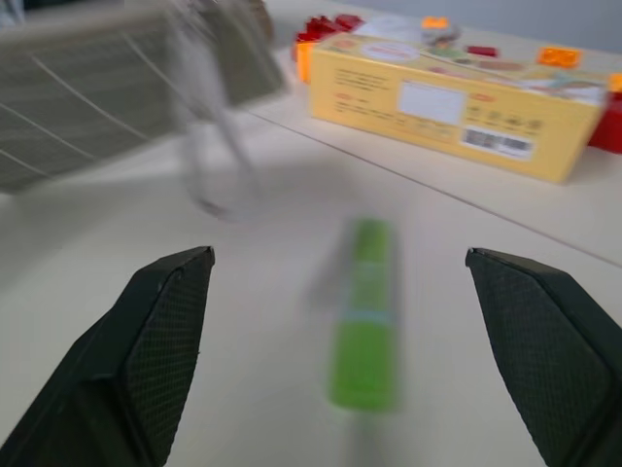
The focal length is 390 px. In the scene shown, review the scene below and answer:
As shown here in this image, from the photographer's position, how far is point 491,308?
9.0 cm

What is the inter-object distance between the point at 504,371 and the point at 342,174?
217mm

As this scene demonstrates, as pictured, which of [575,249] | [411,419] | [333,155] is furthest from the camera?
[333,155]

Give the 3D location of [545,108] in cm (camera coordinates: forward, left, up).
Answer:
(25.1, -15.8, 8.2)

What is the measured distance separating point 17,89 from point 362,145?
0.23 m

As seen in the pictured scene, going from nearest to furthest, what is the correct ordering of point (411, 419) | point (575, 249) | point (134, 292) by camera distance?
1. point (134, 292)
2. point (411, 419)
3. point (575, 249)

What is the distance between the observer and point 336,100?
13.02 inches

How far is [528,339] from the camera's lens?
7.4 centimetres

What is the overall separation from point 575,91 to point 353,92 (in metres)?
0.16

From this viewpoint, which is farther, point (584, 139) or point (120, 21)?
point (584, 139)

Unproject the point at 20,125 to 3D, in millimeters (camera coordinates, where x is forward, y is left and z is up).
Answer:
(188, 142, 54)

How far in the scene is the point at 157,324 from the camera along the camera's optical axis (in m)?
0.07

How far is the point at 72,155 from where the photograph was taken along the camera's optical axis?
0.22 m

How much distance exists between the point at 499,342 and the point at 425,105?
0.801 ft

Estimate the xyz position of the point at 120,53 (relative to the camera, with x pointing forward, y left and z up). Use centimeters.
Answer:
(16.6, 8.2, 7.9)

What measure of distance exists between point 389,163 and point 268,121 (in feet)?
0.41

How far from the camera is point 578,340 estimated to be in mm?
61

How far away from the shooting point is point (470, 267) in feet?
0.34

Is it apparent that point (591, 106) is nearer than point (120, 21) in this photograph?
No

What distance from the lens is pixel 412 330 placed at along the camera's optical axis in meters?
0.18

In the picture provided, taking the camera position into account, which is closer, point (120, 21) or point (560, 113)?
point (120, 21)

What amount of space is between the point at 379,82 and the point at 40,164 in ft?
0.79

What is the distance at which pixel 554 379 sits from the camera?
6.6 cm
